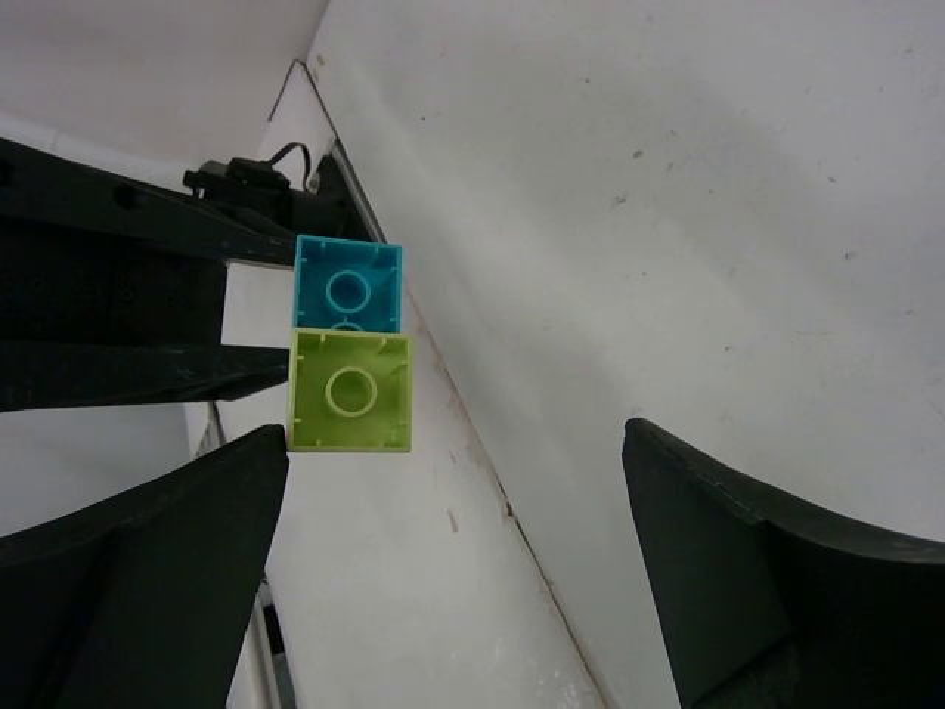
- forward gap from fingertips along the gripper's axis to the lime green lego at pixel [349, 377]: 1.6 centimetres
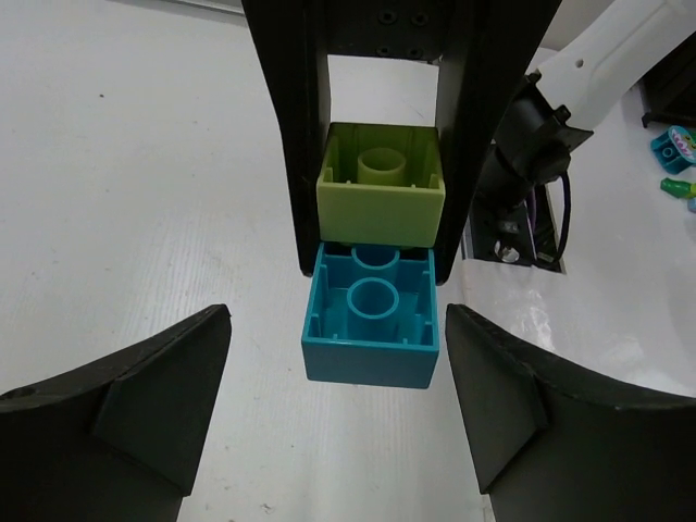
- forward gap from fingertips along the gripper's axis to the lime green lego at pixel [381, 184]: 0.8 centimetres
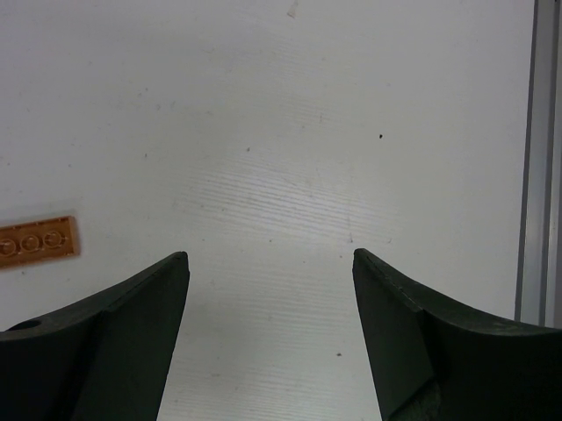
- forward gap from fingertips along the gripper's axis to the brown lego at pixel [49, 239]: 7.7 centimetres
